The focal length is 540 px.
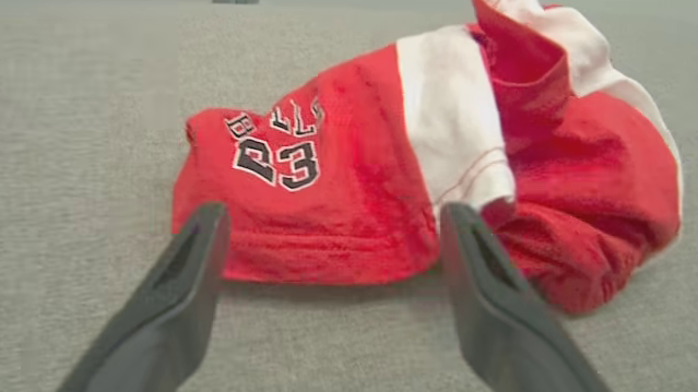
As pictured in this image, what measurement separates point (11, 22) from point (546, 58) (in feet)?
1.08

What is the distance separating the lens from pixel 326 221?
0.19 metres

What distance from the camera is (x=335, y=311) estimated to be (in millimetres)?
198

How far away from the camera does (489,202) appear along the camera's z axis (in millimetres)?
168

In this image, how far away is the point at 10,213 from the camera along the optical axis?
0.20 meters

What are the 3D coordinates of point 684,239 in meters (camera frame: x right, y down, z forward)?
(0.162, 0.021, 0.264)

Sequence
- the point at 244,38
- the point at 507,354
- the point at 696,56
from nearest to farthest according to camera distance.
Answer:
the point at 507,354 < the point at 244,38 < the point at 696,56

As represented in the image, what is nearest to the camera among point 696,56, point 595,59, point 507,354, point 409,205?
point 507,354

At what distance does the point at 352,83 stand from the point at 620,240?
0.12 metres

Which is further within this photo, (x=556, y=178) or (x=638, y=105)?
(x=638, y=105)

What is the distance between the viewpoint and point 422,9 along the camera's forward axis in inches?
33.84

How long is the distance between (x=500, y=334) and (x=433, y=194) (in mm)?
111

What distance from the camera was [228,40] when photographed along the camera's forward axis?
35.2 cm

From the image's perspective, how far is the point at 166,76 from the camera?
0.30 meters

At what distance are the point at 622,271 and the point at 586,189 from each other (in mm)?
35

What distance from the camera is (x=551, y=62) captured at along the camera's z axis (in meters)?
0.20

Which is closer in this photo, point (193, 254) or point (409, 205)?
point (193, 254)

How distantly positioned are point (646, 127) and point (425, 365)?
5.13 inches

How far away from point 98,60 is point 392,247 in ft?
0.72

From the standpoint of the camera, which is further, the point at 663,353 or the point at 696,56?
the point at 696,56

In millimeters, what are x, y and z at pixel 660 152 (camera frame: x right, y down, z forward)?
(122, -17, 214)

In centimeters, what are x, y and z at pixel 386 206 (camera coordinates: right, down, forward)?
(1.4, 0.4, 19.9)

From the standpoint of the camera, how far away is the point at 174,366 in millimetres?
78
